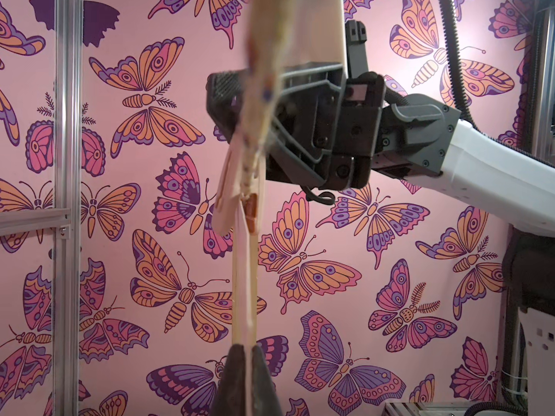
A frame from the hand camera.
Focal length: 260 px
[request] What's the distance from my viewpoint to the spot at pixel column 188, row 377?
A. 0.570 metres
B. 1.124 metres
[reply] A. 0.570 metres
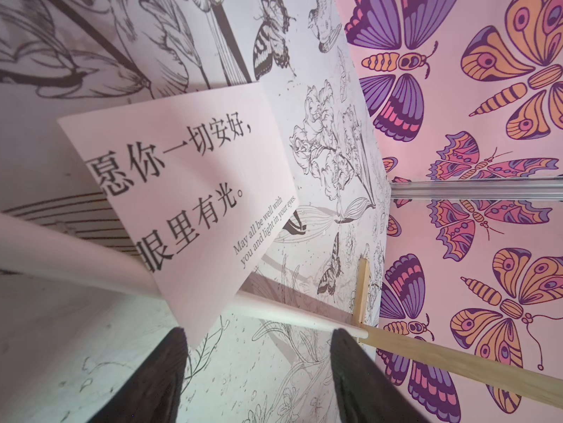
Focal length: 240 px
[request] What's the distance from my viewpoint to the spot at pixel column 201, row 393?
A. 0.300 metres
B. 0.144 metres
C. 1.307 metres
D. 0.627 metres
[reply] B. 0.144 metres
